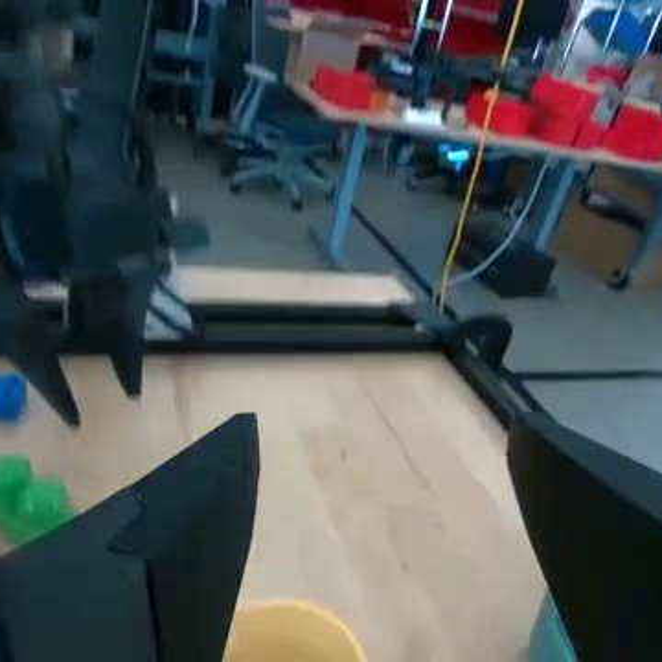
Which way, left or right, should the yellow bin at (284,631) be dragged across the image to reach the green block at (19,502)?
left
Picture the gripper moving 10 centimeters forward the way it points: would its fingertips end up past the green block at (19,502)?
No
